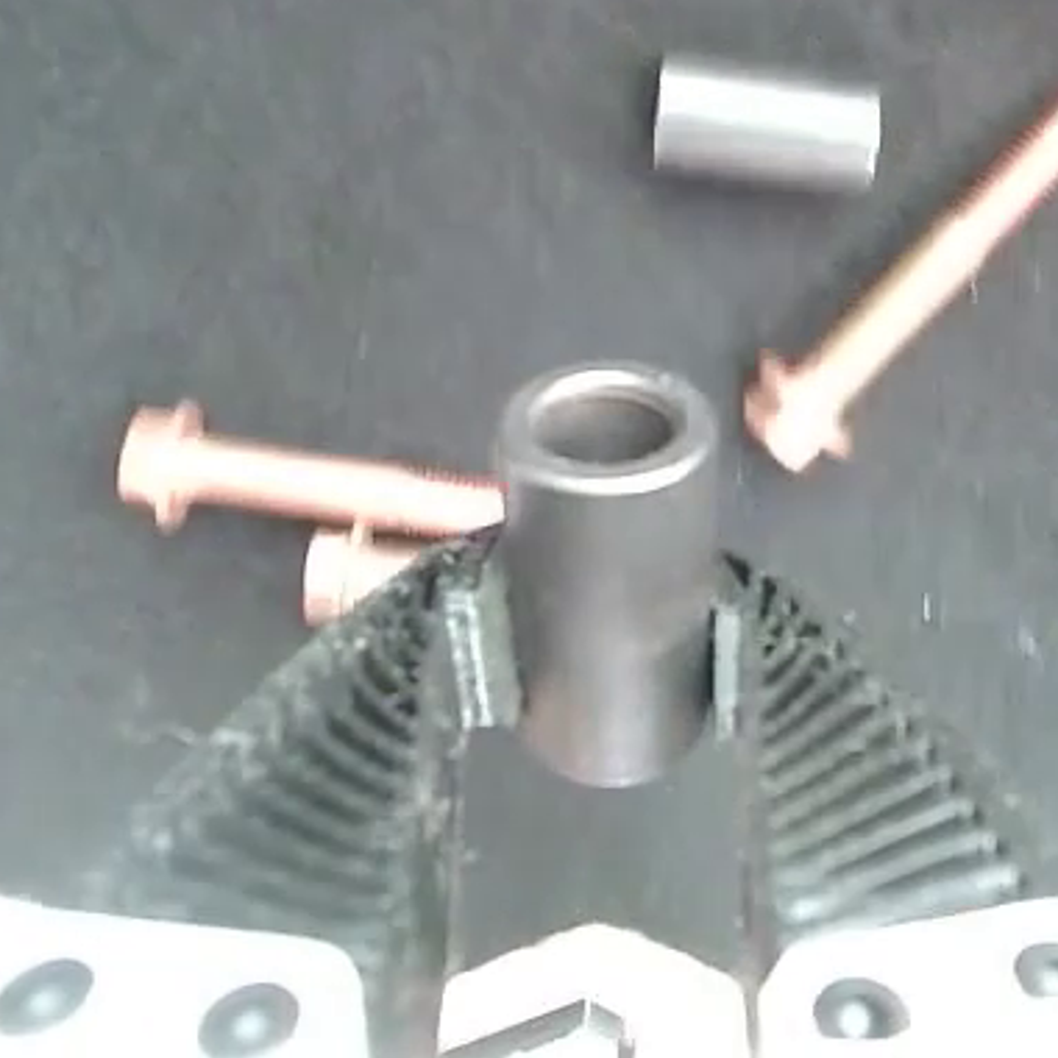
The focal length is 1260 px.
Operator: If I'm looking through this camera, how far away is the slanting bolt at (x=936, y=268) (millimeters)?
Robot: 208
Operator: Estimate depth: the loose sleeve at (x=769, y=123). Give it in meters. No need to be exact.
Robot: 0.20
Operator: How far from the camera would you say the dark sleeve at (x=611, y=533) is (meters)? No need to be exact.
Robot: 0.11
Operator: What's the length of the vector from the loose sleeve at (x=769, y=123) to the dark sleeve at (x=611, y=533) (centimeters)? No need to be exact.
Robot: 11
